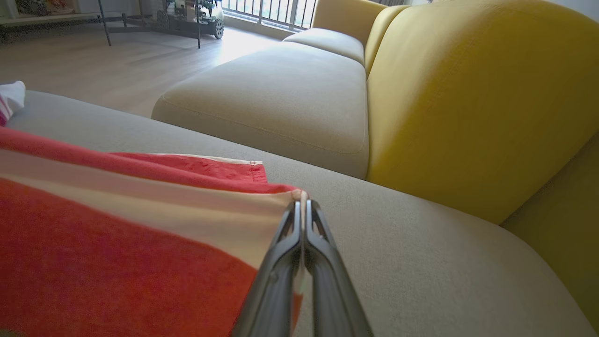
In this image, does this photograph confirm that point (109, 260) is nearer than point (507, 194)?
Yes

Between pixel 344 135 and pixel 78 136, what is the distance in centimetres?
48.9

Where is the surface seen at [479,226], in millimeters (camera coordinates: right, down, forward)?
(288, 93, 365)

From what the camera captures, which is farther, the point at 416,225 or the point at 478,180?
the point at 478,180

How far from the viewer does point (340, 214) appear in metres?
0.303

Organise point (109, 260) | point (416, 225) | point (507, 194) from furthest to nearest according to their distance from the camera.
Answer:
point (507, 194)
point (416, 225)
point (109, 260)

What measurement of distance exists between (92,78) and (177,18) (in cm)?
144.2

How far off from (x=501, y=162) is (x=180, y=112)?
66.3 centimetres

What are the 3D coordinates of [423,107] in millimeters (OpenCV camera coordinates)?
(221, -108, 413)

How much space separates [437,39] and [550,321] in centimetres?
44.6

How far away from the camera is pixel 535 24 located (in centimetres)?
30.5

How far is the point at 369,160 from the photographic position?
56.2 centimetres

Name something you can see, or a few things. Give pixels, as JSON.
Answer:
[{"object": "railing", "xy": [276, 12]}]

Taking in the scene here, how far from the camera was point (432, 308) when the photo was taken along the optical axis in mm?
228

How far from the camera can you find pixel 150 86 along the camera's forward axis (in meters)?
1.347

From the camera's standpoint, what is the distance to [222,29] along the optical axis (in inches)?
101.53

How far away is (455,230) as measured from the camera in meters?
0.339

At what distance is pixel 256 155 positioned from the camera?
381mm
